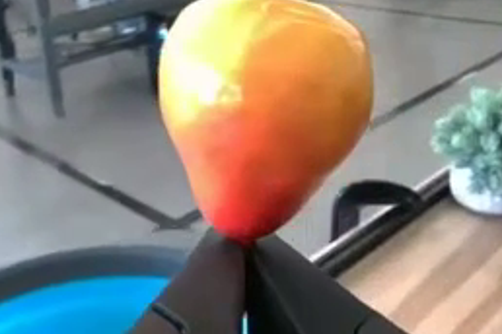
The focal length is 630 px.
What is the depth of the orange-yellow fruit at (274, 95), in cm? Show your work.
Real size ≈ 3.3 cm
Edges: (174, 146), (369, 49)
Apparent size = √((369 − 174)² + (146 − 49)²) = 218 px
Distance from the camera = focal length × real size ÷ apparent size = 630 × 3.3 ÷ 218 = 9.5 cm
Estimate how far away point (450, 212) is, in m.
0.755
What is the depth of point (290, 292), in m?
0.081
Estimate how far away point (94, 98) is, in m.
3.952
